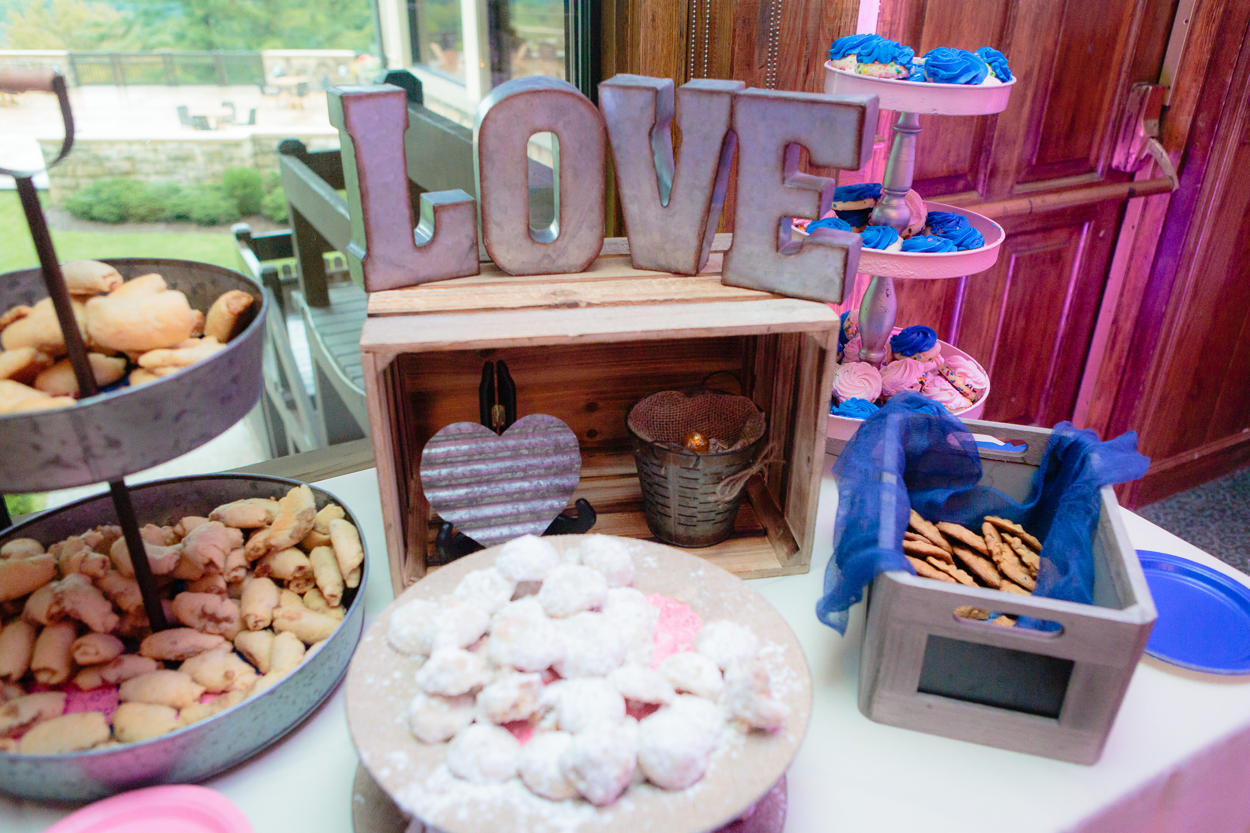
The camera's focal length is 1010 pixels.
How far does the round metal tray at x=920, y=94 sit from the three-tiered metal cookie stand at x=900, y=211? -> 14.2 centimetres
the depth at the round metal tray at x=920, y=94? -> Somewhere near 109.7 centimetres.
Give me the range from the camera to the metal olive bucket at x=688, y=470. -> 97.5 centimetres from the camera.
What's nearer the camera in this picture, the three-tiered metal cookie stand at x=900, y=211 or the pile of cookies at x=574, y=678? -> The nearer one is the pile of cookies.
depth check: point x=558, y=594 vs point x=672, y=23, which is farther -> That would be point x=672, y=23.
